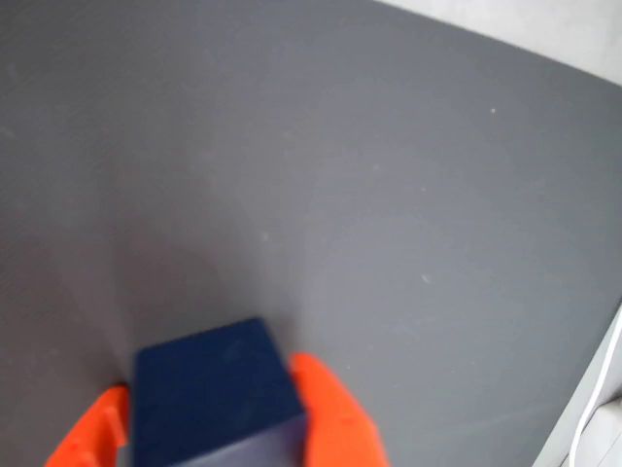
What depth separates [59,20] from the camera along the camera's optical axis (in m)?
0.097

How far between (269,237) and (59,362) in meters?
0.097

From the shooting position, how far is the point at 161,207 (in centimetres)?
12.3

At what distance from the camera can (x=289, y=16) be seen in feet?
0.366

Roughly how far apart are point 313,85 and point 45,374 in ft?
0.504

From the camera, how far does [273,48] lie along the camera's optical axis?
11.4cm

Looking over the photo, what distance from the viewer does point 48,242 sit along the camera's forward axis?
11.7 cm

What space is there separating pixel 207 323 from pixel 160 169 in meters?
0.067

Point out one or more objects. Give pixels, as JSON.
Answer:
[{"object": "cube", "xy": [215, 394]}]

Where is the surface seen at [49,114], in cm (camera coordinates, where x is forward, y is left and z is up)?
(10.4, 8.1, 3.8)

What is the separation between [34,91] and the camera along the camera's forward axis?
10.1 cm

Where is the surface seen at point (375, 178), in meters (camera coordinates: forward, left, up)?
(0.141, -0.028, 0.025)

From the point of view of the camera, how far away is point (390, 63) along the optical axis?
12.5 cm

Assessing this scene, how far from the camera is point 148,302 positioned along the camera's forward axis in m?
0.135

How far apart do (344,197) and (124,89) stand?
0.086 meters
